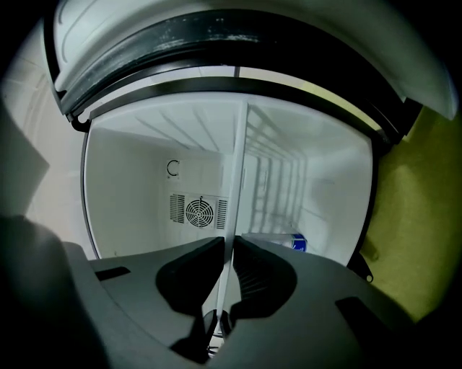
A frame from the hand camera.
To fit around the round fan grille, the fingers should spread 8.0 centimeters.
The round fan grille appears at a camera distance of 29.4 centimeters.
